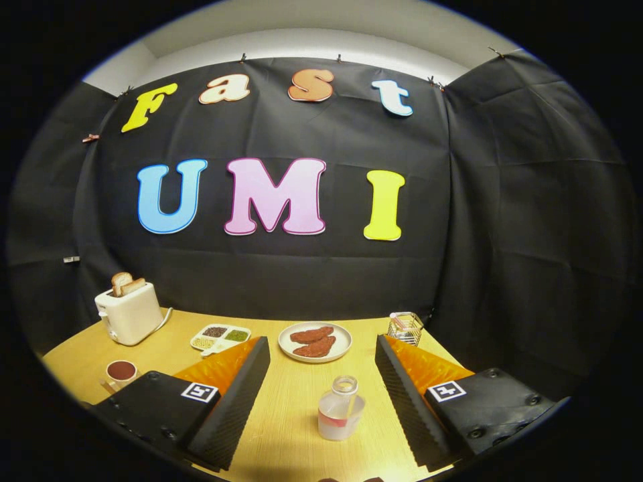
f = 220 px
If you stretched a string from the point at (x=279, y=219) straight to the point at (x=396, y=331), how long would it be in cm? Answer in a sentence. From the point at (x=279, y=219) to the point at (x=396, y=331) it is 53.8 centimetres.
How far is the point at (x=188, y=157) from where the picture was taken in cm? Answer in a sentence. The point at (x=188, y=157) appears at a camera distance of 65.5 centimetres.
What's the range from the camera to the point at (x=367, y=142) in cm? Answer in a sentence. As far as I can tell, the point at (x=367, y=142) is 73.9 centimetres from the camera.
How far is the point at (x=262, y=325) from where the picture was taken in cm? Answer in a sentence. The point at (x=262, y=325) appears at a camera distance of 64.8 centimetres.
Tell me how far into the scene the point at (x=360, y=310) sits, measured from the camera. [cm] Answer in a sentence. The depth of the point at (x=360, y=310) is 78.2 centimetres.
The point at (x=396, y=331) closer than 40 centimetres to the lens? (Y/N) N
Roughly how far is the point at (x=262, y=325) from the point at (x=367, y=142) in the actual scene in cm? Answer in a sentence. The distance separating the point at (x=262, y=325) and the point at (x=367, y=142) is roughly 83.1 centimetres.
